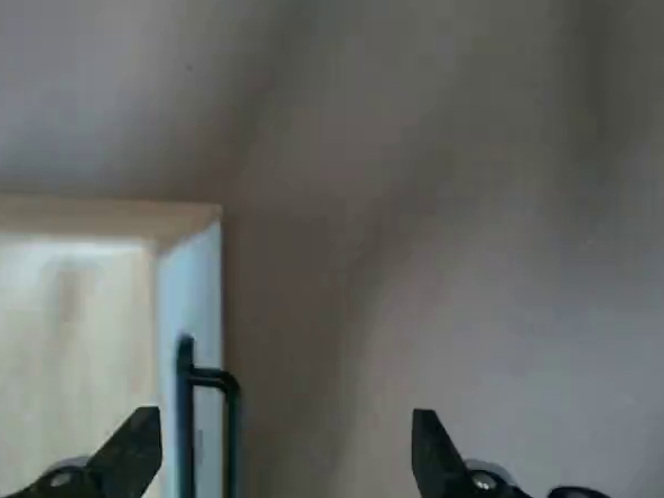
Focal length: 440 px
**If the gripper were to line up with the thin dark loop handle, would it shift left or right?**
Left.

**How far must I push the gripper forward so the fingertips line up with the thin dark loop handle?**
3.0 in.

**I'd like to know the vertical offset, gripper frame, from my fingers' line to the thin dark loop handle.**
Down: 2.1 in.

